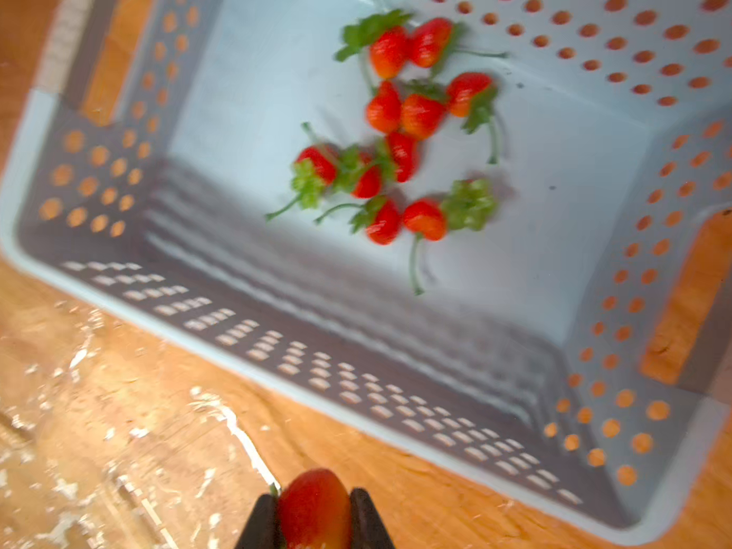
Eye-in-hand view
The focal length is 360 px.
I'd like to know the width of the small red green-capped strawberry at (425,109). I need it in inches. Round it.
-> 1 inch.
